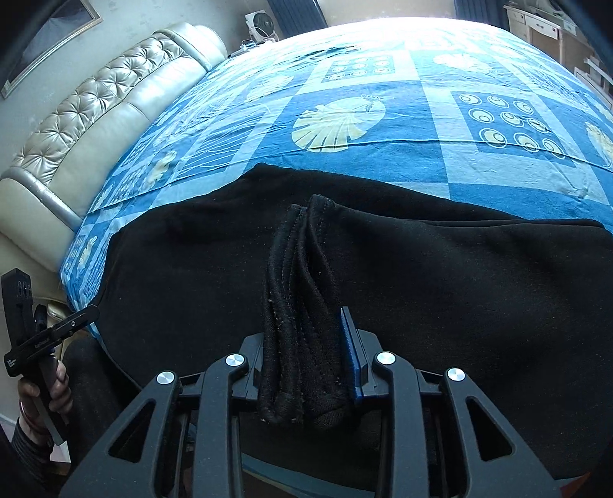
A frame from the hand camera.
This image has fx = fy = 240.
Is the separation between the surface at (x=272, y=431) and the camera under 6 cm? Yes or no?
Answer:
No
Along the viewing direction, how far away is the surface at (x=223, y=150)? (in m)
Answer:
Somewhere near 0.324 m.
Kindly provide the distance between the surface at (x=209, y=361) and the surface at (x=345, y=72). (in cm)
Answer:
Roughly 50.2 cm.
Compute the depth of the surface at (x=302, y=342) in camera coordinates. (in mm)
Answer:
Its depth is about 106 mm.
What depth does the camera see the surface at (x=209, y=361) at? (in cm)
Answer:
That's 14.4 cm.
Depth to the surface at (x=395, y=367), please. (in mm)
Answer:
71 mm.
